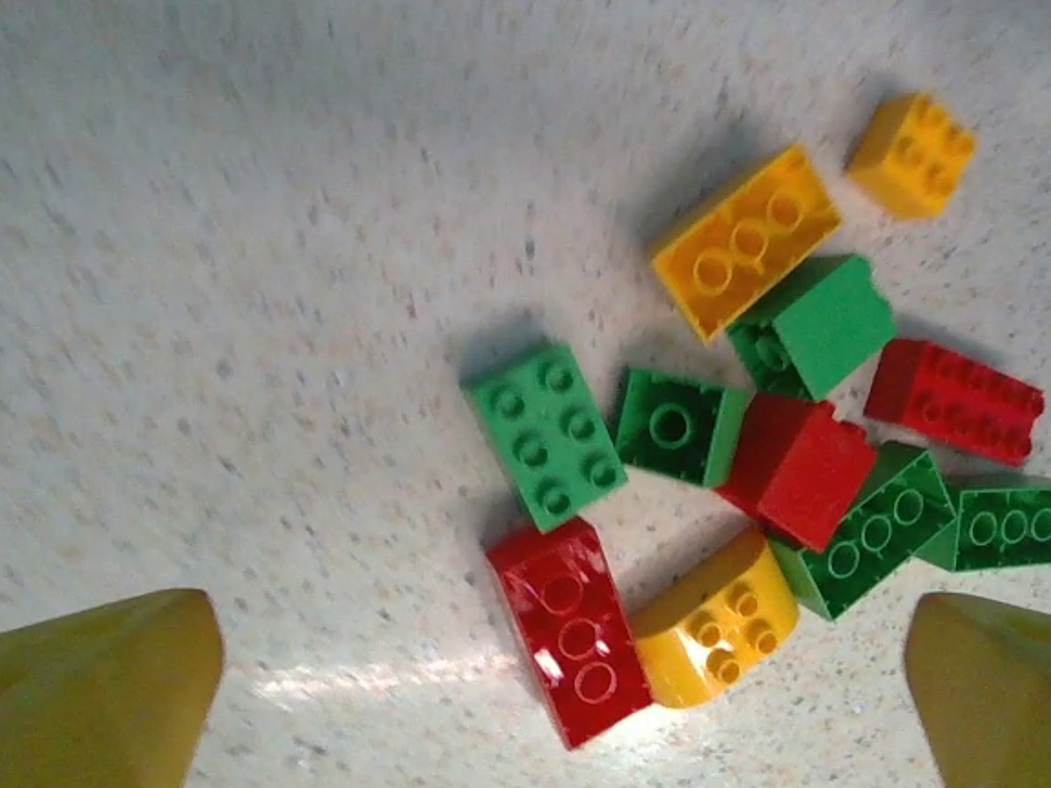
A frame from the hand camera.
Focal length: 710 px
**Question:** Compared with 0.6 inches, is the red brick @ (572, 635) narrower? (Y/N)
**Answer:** N

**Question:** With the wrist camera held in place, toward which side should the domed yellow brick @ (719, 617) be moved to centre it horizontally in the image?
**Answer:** left

